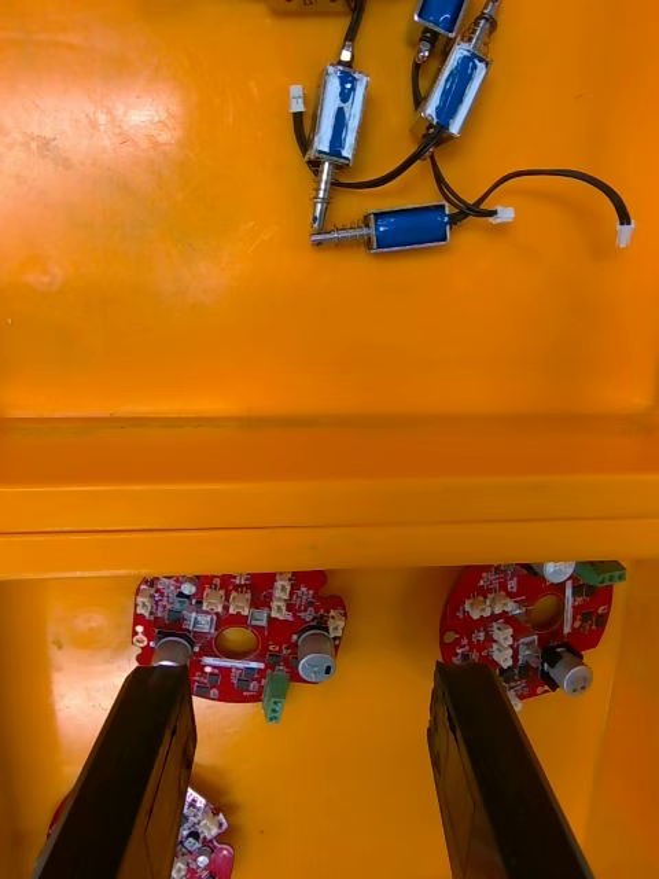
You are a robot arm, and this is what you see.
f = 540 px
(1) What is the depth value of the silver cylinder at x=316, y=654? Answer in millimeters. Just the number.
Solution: 225
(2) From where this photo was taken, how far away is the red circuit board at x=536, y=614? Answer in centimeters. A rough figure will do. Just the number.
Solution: 25
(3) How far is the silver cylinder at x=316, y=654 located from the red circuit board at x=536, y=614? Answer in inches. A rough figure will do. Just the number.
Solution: 4
